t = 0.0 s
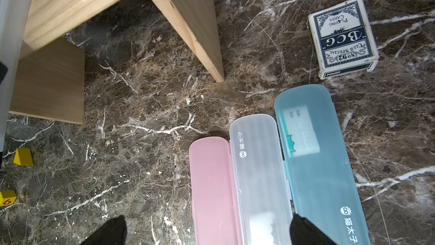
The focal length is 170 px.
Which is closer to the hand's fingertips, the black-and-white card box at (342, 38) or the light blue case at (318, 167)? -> The light blue case.
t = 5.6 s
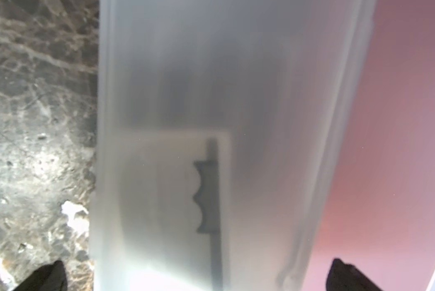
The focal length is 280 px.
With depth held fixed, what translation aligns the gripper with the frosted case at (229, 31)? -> Right 1 centimetre and up 7 centimetres.
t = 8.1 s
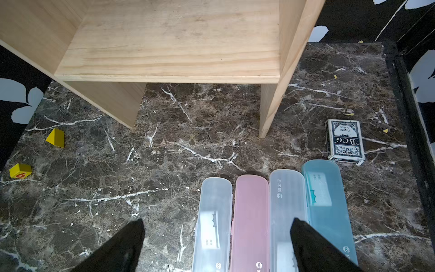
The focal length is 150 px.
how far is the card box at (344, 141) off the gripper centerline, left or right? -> Right 30 centimetres.
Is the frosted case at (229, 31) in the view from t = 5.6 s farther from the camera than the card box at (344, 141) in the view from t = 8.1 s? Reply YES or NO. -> NO.
